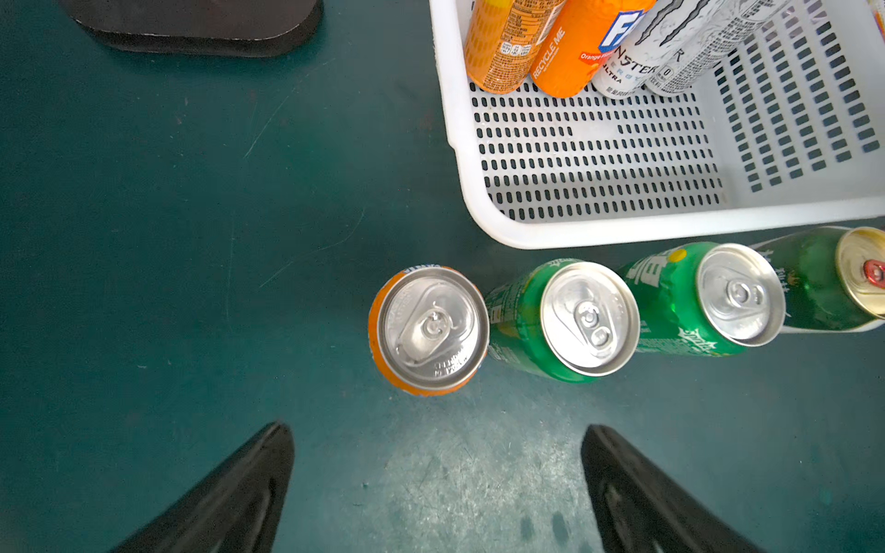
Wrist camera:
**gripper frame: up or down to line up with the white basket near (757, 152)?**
Shift up.

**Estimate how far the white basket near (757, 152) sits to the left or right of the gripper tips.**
30.5 centimetres right.

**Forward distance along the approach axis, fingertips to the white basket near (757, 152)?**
That'd be 24.6 centimetres.

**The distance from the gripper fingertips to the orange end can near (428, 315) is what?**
Distance is 6.0 centimetres.

